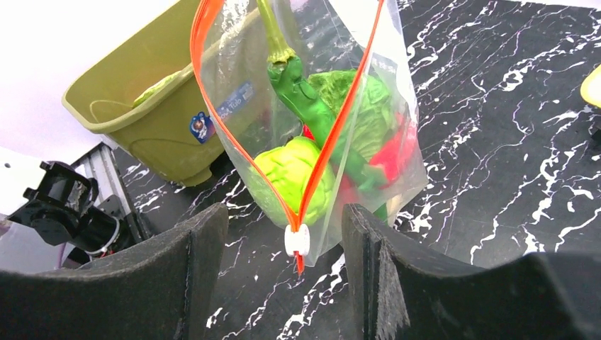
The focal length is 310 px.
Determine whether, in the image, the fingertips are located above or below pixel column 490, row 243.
above
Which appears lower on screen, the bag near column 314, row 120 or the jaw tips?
the jaw tips
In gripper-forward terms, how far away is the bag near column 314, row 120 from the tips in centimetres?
about 7.9 centimeters
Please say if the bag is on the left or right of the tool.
right
